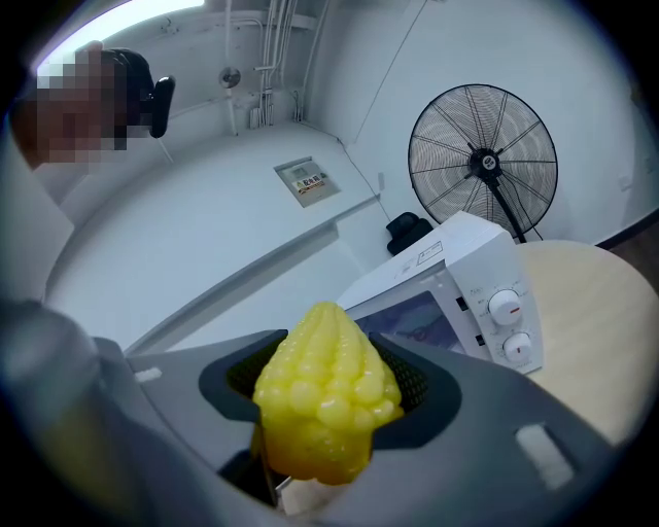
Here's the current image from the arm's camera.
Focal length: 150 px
(1) Guess how far pixel <334, 164> is from the lens.
Solution: 1.53 meters.
(2) Pixel <317, 269> to pixel <317, 180>, how far?
Solution: 0.87 meters.
(3) Pixel <334, 164> from pixel <413, 192>, distance?
Solution: 0.87 meters.
